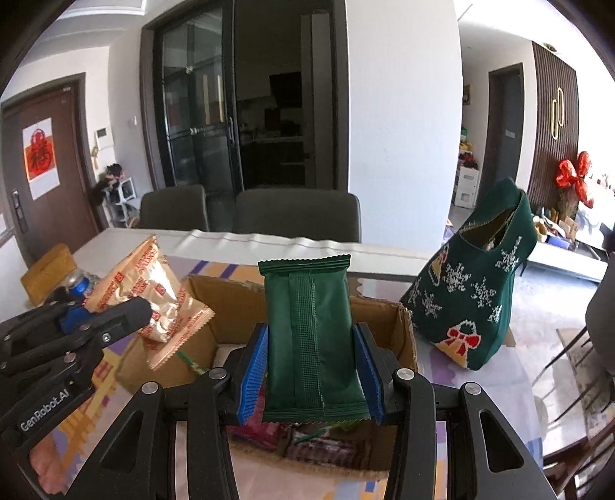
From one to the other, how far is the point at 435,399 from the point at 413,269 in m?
0.477

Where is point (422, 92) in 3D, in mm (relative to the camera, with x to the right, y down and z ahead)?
(559, -861, 856)

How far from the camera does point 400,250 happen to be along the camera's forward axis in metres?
0.565

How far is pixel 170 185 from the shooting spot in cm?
163.4

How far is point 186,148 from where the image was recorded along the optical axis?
1.463 m

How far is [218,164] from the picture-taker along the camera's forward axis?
1498 millimetres

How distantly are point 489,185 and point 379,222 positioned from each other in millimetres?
2503

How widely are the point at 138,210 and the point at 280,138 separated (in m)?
2.208

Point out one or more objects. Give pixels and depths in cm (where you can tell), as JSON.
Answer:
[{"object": "dark green snack packet", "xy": [311, 339], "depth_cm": 11.1}, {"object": "tan box", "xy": [50, 277]}]

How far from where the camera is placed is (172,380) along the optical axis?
20.7 centimetres

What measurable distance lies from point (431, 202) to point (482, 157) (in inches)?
91.05

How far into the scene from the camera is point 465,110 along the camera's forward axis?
2.574 meters

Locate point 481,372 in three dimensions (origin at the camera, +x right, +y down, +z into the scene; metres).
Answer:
(0.260, 0.165, 0.265)

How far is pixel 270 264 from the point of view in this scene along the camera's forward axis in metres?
0.128

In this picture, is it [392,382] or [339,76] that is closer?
[392,382]

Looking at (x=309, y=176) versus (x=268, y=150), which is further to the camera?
(x=268, y=150)

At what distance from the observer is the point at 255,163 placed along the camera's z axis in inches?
126.38

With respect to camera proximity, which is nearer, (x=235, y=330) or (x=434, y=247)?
(x=235, y=330)
